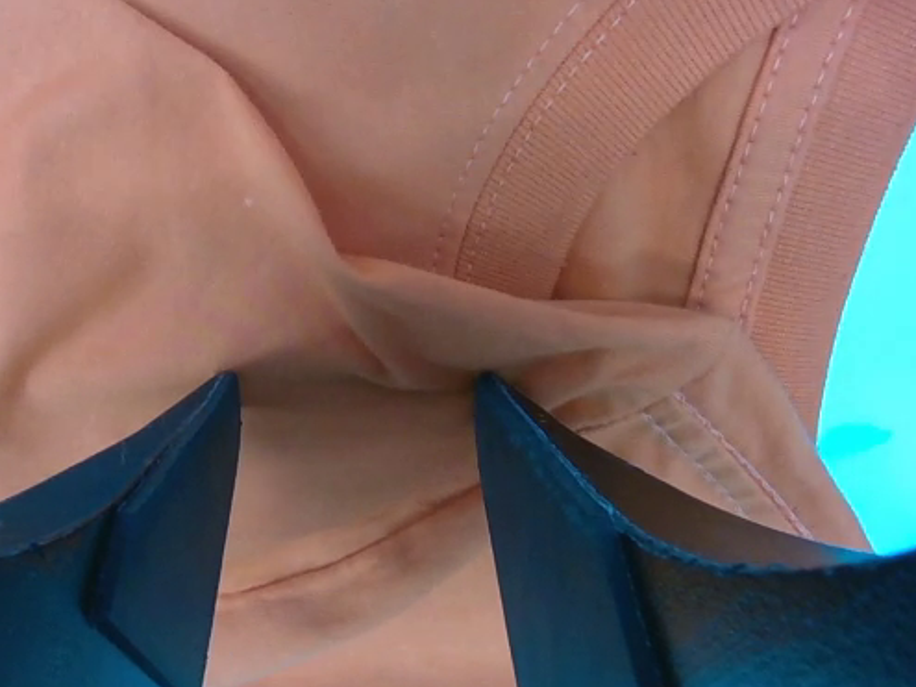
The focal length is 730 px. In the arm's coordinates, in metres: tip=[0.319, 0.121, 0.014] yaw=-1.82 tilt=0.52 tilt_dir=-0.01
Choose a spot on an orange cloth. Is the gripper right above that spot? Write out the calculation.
Orange cloth: at (358, 130)
Going straight down, the gripper lands at: (355, 395)
Offset right in the picture: about 0.000 m
Offset up in the picture: about 0.053 m
Picture right, in the arm's axes = (cos(yaw), sin(yaw)) = (cos(-1.82), sin(-1.82)) = (-0.247, -0.969)
Picture up, in the arm's axes = (-sin(yaw), cos(yaw)) = (0.969, -0.247)
Move = offset right * picture right + offset up * picture up = 0.000 * (-0.247, -0.969) + 0.053 * (0.969, -0.247) = (0.051, -0.013) m
Goal = tip + move = (0.319, 0.121) + (0.051, -0.013) = (0.370, 0.108) m
Length of the move = sqrt(0.051^2 + (-0.013)^2) = 0.053 m
Lined up (within 0.02 m)? 0.053 >= 0.02, so no
